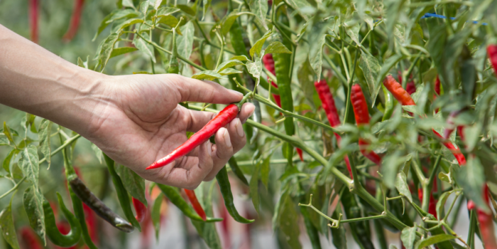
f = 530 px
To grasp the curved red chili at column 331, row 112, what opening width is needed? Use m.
About 0.011m.
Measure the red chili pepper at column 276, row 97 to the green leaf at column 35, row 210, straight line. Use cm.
Just about 25.4cm.
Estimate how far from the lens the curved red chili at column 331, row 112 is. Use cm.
The depth is 51.0cm.
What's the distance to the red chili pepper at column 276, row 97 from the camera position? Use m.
Looks like 0.548m.
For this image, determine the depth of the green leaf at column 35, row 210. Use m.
Its depth is about 0.479m.
